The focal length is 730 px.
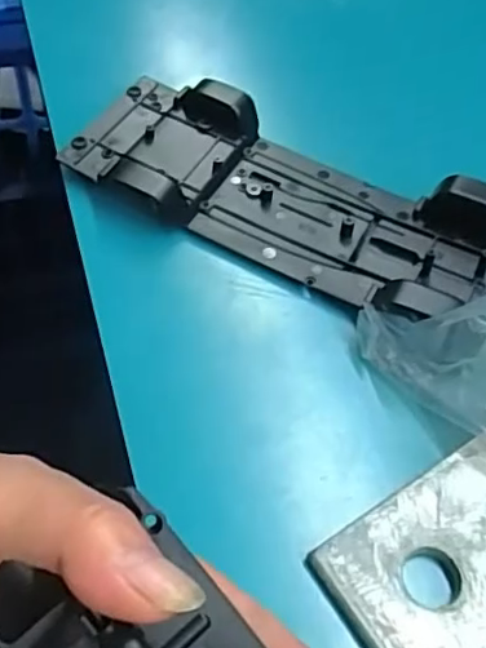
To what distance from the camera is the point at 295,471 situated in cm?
25.9

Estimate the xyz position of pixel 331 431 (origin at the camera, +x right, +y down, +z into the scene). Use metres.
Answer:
(0.032, 0.039, 0.269)

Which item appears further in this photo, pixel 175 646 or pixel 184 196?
pixel 184 196

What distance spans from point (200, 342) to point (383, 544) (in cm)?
9.7

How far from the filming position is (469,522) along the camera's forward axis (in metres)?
0.25

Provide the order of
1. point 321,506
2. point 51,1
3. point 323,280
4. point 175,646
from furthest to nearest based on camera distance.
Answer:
point 51,1, point 323,280, point 321,506, point 175,646

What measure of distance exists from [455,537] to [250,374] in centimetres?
9.0

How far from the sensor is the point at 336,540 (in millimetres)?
241

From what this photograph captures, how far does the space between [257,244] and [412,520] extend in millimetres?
126

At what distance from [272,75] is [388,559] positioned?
33.2 cm

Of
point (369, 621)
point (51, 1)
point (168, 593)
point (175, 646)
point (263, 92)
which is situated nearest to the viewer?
point (168, 593)

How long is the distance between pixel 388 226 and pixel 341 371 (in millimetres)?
73

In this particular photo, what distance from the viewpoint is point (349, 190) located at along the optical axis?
0.33 meters

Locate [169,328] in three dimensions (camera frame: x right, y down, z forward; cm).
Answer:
(-2.8, 0.1, 28.5)

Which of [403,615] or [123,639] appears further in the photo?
[403,615]

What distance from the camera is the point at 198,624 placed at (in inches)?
7.10

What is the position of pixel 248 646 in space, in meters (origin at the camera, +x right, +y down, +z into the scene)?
(0.001, 0.078, 0.184)

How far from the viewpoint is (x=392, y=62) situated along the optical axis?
47.5cm

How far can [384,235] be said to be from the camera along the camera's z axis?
0.31 meters

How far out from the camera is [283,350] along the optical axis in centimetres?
28.5

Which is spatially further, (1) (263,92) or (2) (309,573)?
(1) (263,92)

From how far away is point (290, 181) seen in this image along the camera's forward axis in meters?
0.33

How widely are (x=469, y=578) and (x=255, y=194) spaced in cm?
17.5
